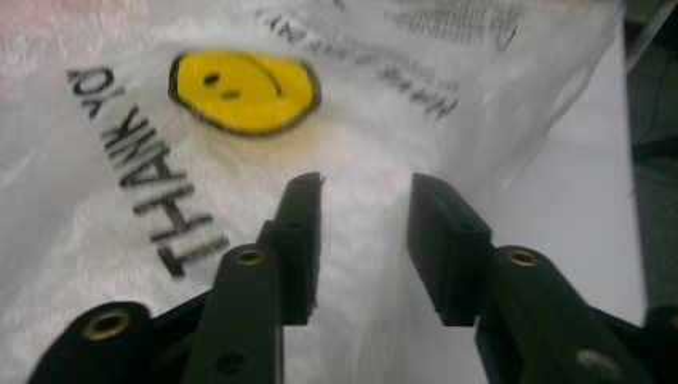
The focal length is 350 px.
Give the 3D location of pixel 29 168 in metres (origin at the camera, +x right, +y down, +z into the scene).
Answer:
(-0.177, -0.014, 0.198)

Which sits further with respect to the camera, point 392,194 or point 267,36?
point 267,36

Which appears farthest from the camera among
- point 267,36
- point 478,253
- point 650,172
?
point 650,172

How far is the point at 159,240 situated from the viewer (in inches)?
6.25

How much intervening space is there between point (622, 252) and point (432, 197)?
0.506 ft

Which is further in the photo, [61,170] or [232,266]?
[61,170]

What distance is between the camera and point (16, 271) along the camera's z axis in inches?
6.29

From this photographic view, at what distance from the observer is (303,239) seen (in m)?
0.074

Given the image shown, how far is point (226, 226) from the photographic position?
0.163 m

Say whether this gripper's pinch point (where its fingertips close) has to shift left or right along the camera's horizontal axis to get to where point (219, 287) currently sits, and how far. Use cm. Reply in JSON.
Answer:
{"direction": "left", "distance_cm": 3.0}

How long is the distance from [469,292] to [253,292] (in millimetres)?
46

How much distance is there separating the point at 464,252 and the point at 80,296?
0.145 metres

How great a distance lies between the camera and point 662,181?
3.560ft

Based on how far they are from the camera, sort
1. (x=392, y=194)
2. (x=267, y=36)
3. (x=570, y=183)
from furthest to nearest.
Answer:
(x=267, y=36), (x=570, y=183), (x=392, y=194)

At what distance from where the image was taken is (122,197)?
177mm

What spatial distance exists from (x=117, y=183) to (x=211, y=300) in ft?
0.521

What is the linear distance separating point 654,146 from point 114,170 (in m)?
1.429

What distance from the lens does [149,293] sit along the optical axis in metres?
0.138

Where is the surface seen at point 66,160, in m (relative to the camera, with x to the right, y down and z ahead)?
(-0.156, -0.019, 0.198)

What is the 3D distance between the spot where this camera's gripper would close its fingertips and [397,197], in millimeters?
65

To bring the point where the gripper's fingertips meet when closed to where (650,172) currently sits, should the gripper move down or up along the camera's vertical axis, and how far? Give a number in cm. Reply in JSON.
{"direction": "up", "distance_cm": 7.7}

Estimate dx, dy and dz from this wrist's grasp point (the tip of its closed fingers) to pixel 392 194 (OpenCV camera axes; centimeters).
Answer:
(1.9, -0.8, 6.3)

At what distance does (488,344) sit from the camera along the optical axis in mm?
67

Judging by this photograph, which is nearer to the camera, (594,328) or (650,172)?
(594,328)

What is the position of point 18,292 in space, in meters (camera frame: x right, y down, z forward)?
(-0.140, 0.043, 0.151)

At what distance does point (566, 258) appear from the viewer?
174mm

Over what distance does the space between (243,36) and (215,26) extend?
0.101ft
